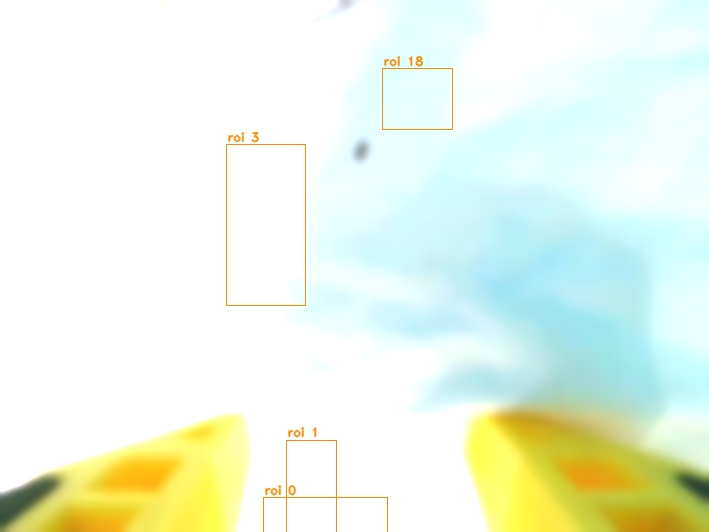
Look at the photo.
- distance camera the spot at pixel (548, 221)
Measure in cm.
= 8.1
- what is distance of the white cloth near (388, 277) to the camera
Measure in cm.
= 9.6
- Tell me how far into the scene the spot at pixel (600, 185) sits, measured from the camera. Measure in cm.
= 7.7
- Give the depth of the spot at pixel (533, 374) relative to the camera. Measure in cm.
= 8.6
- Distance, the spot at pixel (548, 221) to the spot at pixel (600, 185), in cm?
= 1.0
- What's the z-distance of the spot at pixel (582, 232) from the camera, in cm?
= 7.9
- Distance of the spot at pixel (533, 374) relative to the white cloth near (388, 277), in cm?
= 3.5
